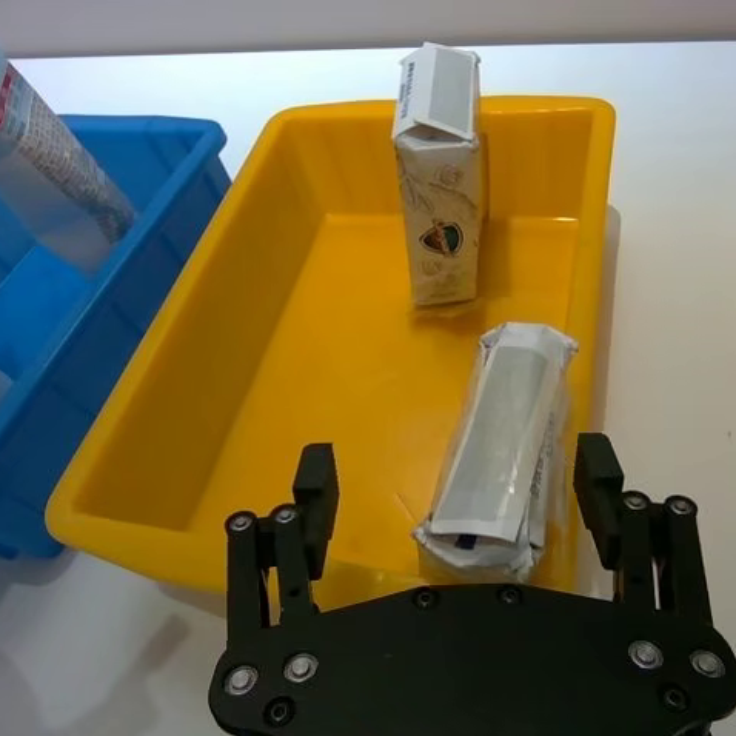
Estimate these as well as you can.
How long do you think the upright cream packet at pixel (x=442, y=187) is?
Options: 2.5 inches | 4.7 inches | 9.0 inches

4.7 inches

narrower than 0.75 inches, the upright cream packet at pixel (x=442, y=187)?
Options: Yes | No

No

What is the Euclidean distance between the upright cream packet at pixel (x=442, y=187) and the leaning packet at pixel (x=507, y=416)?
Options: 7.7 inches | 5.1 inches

5.1 inches

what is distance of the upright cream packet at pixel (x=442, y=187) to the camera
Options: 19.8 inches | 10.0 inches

10.0 inches

